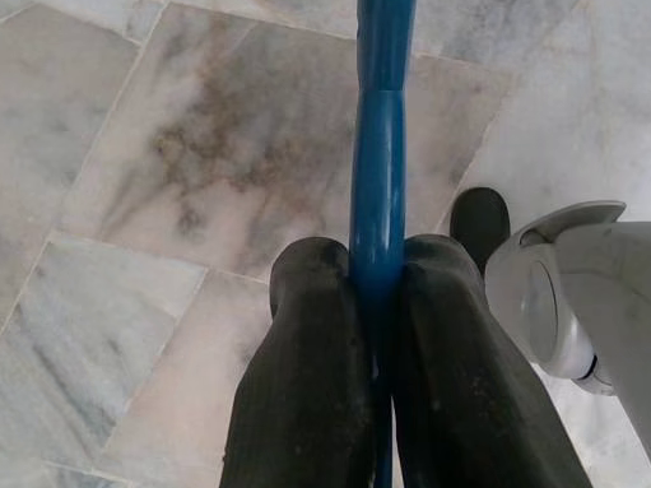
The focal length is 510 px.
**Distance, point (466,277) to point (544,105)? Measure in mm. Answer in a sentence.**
The distance from point (466,277) to point (544,105) is 589 millimeters.

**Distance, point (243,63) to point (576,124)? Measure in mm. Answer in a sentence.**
The distance from point (243,63) to point (576,124) is 406 millimeters.

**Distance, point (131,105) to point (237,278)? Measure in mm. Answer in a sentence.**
The distance from point (131,105) to point (237,278) is 261 millimeters.

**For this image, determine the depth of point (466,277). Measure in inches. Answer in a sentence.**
From the lens, point (466,277) is about 3.2 inches away.

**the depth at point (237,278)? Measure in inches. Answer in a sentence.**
Point (237,278) sits 26.3 inches from the camera.

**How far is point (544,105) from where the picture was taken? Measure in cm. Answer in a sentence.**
From the viewpoint of this photo, point (544,105) is 59.5 centimeters away.

